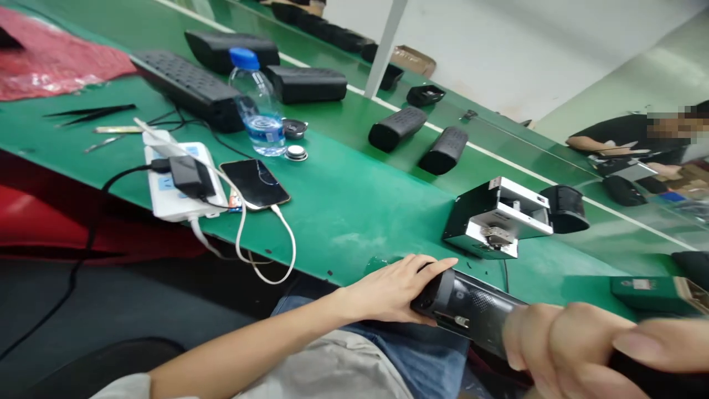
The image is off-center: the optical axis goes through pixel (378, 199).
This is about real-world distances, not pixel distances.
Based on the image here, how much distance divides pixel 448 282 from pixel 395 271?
0.082m

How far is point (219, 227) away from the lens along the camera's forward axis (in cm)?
29.5

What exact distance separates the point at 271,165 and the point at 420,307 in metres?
0.464

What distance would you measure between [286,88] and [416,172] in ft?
1.624

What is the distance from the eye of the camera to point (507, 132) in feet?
3.637

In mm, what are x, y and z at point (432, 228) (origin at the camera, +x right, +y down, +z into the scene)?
(134, 95, 430)

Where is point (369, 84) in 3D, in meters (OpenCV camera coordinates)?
(-0.034, -0.578, 0.663)

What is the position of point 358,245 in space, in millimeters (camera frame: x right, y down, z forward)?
(-39, 120, 343)

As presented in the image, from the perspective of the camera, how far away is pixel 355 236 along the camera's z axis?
0.352 meters

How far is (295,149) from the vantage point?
0.402 m

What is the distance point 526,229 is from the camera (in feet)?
1.239

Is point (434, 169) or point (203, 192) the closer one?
point (203, 192)

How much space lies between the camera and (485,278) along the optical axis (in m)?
0.390

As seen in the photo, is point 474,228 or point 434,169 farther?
point 434,169

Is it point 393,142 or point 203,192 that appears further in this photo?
point 393,142

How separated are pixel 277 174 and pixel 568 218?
800mm

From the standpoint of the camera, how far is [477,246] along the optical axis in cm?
37.3

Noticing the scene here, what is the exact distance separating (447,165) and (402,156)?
149 millimetres

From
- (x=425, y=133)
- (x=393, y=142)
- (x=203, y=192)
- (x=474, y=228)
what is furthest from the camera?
(x=425, y=133)

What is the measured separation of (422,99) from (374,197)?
79.1 cm

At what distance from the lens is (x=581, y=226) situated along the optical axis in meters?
0.507

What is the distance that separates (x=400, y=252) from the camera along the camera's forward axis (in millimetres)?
363

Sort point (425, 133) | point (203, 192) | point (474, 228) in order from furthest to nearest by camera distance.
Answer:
1. point (425, 133)
2. point (474, 228)
3. point (203, 192)
